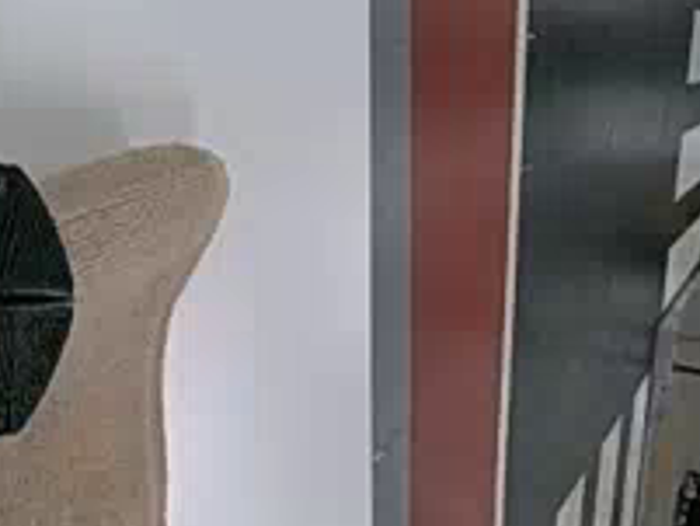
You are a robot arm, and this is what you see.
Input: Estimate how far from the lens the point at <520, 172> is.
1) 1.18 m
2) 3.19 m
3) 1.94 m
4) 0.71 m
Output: 2
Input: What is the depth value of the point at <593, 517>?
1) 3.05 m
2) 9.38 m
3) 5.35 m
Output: 3
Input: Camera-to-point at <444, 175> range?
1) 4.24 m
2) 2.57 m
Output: 2
